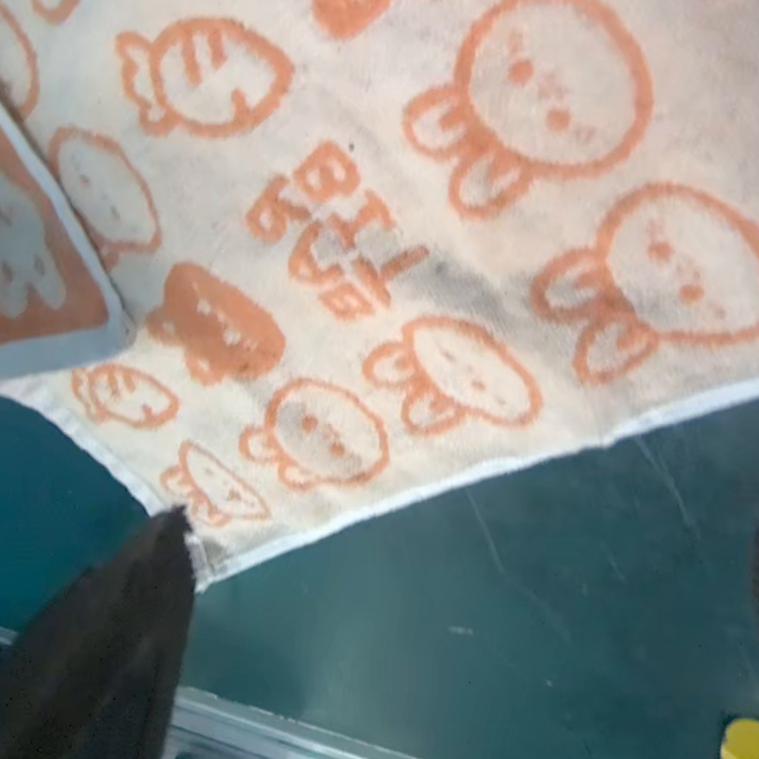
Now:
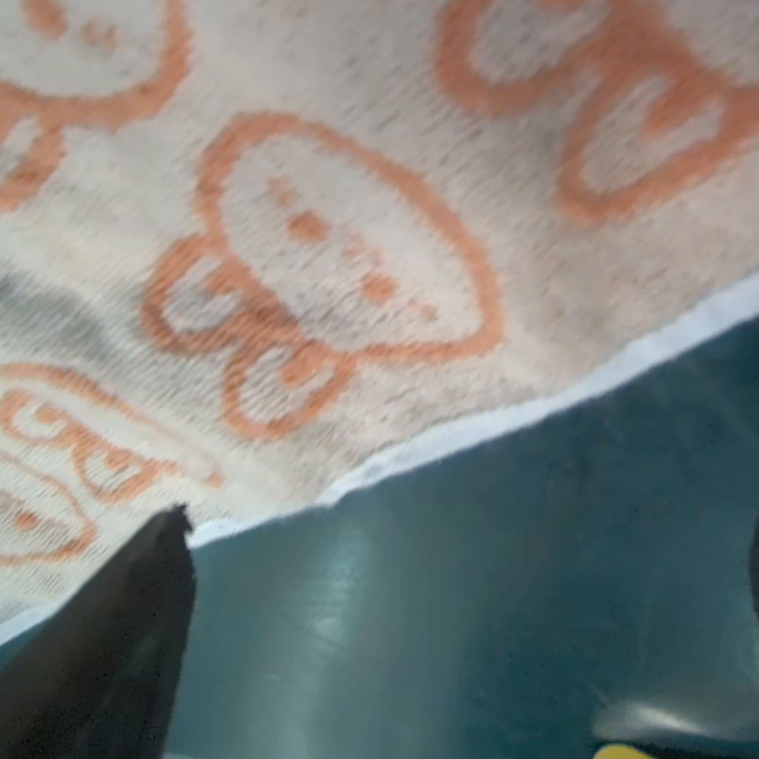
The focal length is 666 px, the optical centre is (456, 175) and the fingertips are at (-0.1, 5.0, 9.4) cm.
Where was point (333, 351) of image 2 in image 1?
[651, 330]
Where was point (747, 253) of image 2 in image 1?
out of view
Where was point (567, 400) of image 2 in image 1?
out of view
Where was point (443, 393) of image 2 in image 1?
[711, 369]
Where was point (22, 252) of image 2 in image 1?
[463, 247]
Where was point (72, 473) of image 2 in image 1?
[396, 413]
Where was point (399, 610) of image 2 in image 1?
[606, 558]
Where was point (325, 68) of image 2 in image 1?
[727, 166]
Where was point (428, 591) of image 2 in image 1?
[637, 540]
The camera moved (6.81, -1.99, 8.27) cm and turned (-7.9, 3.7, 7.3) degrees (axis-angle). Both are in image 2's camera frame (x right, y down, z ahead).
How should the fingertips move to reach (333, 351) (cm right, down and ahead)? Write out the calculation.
Match in image 1: (651, 330)
Lens distortion: small
Without the rotation = (651, 330) rotated by (7.9, -3.7, -7.3) degrees = (613, 212)
Parallax in x = 613 - 333 = 280 px
Pixels from centre = 613 - 456 = 157 px
Depth = (focal length * move right - pixels from centre * move ahead) / parallax = (666 * 6.81 - 157 * 8.27) / 280 = (4535.46 - 1298.39) / 280 = 3237.07 / 280 = 11.6 cm
Right of the camera ~ -2.2 cm
Down from the camera ~ 2.9 cm
Offset = (right, down, depth) - fingertips = (-2.2, 2.9, 11.6) - (-0.1, 5.0, 9.4) = (-2.1, -2.1, 2.2) cm
Would closing now pinch that exact spot? no
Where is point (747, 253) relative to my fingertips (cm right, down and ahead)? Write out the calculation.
Match in image 1: out of view, so can't triangulate
Estimated depth ~ 9.0 cm
Right of the camera = (x - centre x) * depth / focal length = (747 - 456) * 9.0 / 666 = 3.9 cm
Down from the camera = (y - centre y) * depth / focal length = (253 - 175) * 9.0 / 666 = 1.1 cm
Offset = (right, down, depth) - fingertips = (3.9, 1.1, 9.0) - (-0.1, 5.0, 9.4) = (4.0, -3.9, -0.4) cm
Would closing now pinch that exact spot? no
